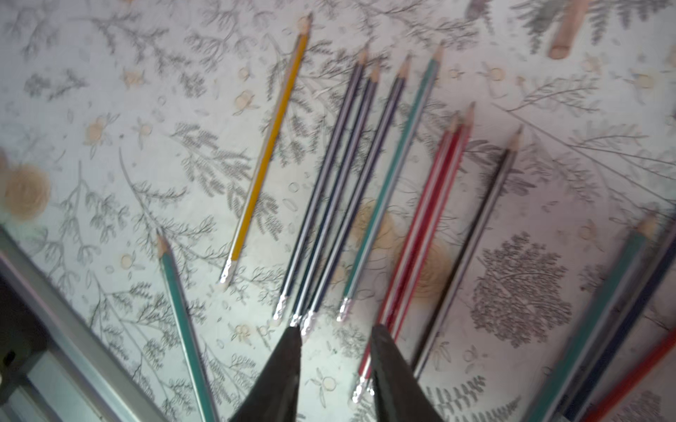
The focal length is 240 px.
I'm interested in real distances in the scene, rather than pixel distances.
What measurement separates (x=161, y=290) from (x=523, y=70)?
281 mm

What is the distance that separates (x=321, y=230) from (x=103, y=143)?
176 mm

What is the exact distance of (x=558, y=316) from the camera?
0.466 feet

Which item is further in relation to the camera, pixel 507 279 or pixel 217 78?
pixel 217 78

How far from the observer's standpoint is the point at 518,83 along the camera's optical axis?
15.5 cm

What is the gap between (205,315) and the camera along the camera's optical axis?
16.1 cm

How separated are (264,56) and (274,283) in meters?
0.149

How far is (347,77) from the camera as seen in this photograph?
0.164m

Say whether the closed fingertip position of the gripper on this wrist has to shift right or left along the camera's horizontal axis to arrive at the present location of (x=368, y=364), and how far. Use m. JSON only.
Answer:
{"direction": "right", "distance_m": 0.021}

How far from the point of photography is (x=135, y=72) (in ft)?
0.586

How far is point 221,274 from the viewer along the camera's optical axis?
0.509 feet

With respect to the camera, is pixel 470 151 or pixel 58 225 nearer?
pixel 470 151

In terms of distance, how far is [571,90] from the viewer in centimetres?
15.2

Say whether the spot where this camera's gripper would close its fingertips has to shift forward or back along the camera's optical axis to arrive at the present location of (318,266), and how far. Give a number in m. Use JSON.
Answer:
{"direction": "forward", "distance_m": 0.059}

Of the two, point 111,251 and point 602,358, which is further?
point 111,251

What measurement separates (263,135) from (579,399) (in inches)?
9.59

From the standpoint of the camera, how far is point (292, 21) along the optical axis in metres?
0.171

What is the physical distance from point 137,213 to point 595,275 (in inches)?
11.87

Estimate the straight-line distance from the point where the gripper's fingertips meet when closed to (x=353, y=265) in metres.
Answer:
0.059

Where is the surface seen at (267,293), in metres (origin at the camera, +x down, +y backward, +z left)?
(0.053, -0.158, 0.045)

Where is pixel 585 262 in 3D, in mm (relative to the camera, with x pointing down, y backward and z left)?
(31, -143, -152)

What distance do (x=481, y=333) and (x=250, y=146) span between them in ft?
0.615

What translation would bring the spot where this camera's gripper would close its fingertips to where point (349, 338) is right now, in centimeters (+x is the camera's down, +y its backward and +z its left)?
(2.7, -5.6, -1.0)

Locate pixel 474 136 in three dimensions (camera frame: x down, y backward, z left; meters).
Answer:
(-0.043, -0.154, -0.091)

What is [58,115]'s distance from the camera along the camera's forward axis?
0.181 m
